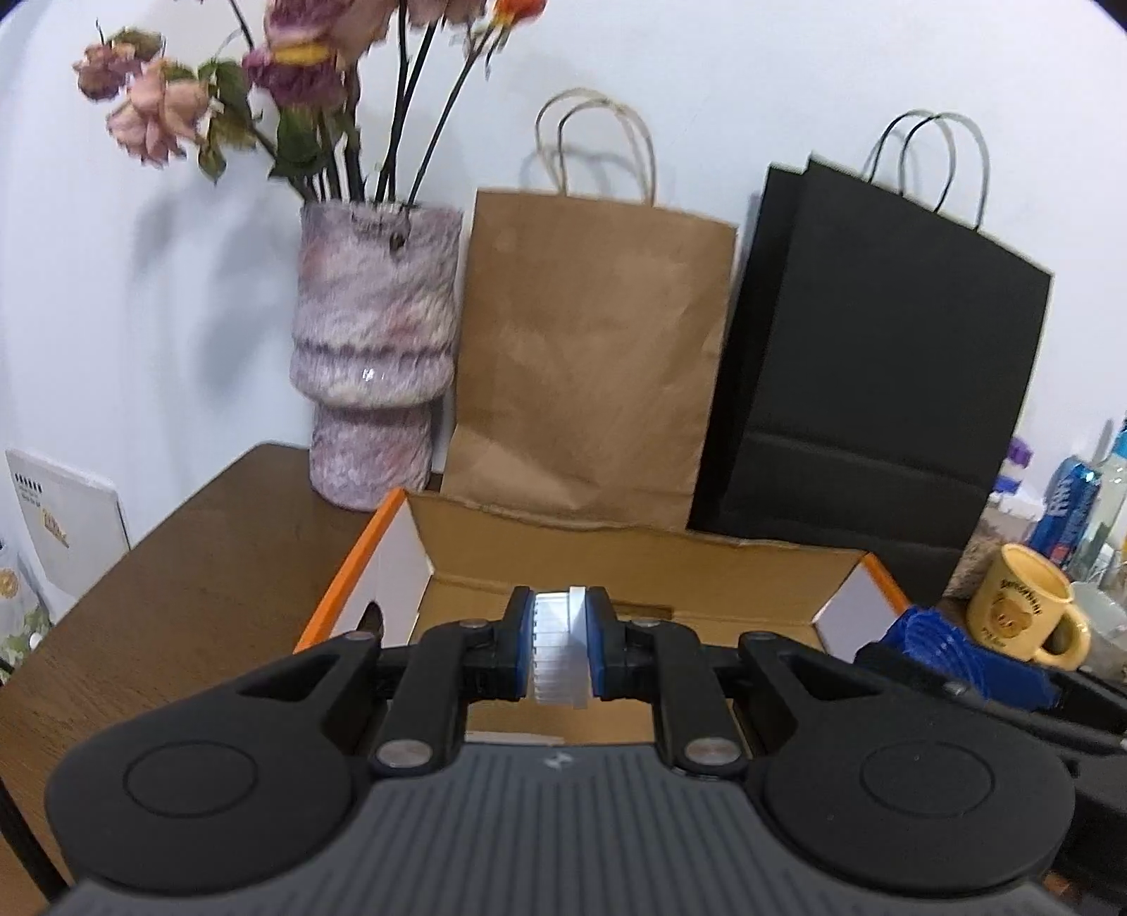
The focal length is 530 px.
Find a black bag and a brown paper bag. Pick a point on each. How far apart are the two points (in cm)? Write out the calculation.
Black bag: pixel (886, 329), depth ≈ 31.3 cm
Brown paper bag: pixel (592, 325), depth ≈ 38.2 cm
Offset across the image ≈ 20.8 cm
Depth offset = 38.2 − 31.3 = 6.9 cm
Straight-line distance = √(offset across the image² + depth offset²) = √(20.8² + 6.9²) = 21.9 cm
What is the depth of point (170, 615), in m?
0.26
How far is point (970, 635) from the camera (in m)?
0.37
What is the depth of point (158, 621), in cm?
25.3
